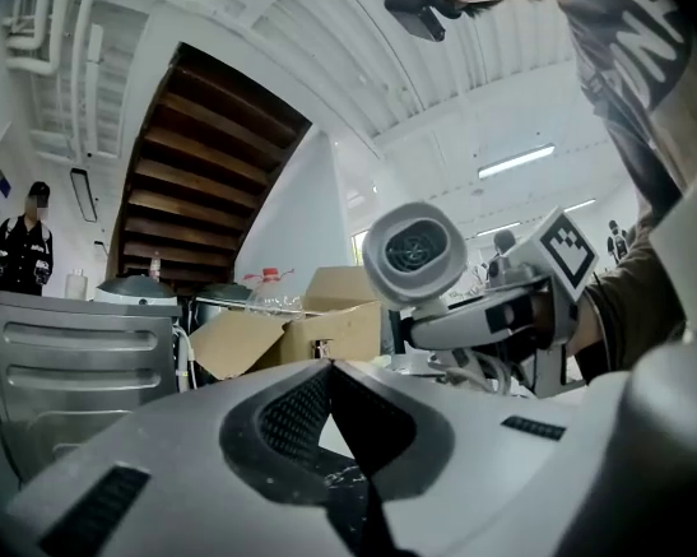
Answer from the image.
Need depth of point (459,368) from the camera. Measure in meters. roughly 0.167 m
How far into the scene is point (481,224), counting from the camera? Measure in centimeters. roughly 437.6 cm
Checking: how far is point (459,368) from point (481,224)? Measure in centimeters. roughly 553.6 cm
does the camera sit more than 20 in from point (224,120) yep
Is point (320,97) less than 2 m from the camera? yep
